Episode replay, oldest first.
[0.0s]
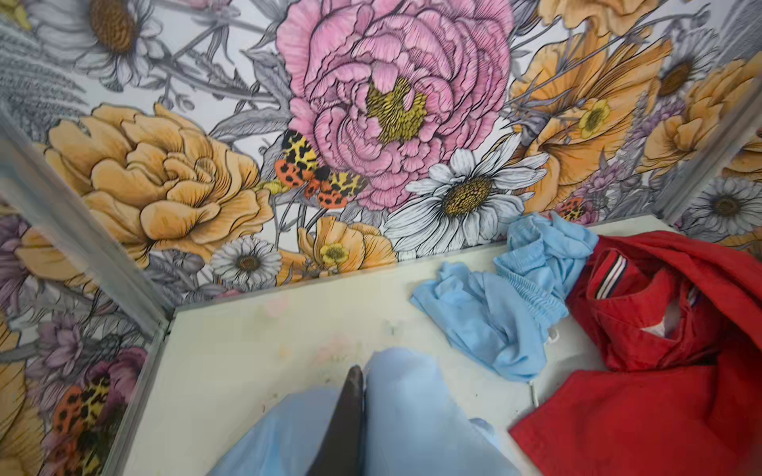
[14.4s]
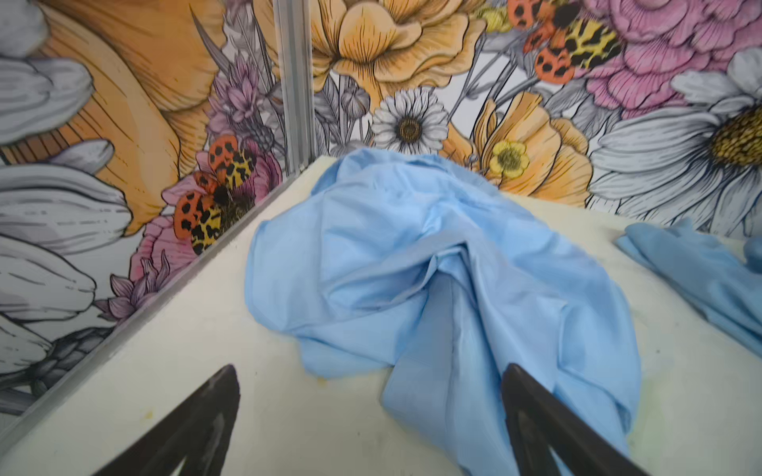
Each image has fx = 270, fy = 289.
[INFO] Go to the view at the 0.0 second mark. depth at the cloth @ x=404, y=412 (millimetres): 74
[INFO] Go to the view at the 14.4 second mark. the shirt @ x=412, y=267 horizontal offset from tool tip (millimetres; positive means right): 30
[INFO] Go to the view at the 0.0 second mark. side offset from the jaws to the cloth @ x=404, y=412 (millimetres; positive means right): 9
